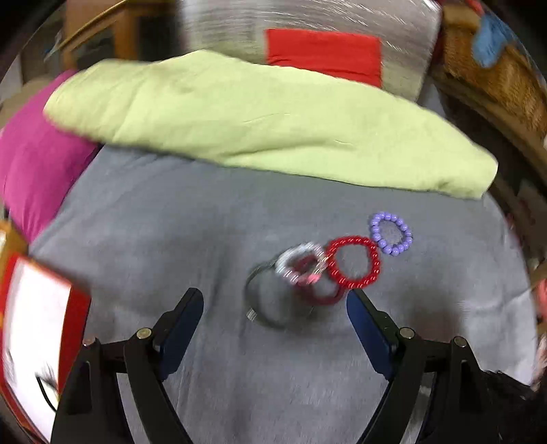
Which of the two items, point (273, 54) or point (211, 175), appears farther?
point (273, 54)

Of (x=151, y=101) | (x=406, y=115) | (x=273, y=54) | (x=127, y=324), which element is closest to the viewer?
(x=127, y=324)

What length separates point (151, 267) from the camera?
0.587 feet

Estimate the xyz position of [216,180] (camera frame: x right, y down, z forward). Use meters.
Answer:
(-0.072, -0.068, 0.254)

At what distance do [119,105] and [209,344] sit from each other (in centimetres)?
31.6

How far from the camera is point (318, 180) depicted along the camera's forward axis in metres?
0.263

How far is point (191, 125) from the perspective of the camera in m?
0.219

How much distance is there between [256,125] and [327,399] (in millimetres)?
285

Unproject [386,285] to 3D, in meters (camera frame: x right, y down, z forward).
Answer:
(0.109, 0.050, 0.176)

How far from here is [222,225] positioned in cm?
21.2

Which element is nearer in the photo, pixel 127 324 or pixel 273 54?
pixel 127 324

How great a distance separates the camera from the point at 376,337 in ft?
0.245

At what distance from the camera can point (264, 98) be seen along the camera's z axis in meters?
0.225

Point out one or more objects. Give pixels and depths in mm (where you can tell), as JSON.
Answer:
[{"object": "red bead bracelet", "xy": [354, 261]}, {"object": "light green pillow", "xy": [256, 115], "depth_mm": 224}, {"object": "purple bead bracelet", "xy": [391, 234]}, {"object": "dark red ring", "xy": [326, 300]}, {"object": "pink cushion", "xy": [34, 164]}, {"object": "metal bangle", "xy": [263, 303]}]

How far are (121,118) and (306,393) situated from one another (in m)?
0.375

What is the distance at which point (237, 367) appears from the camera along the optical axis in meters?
0.135

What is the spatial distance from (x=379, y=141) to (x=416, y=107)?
142 millimetres

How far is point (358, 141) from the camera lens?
0.253m
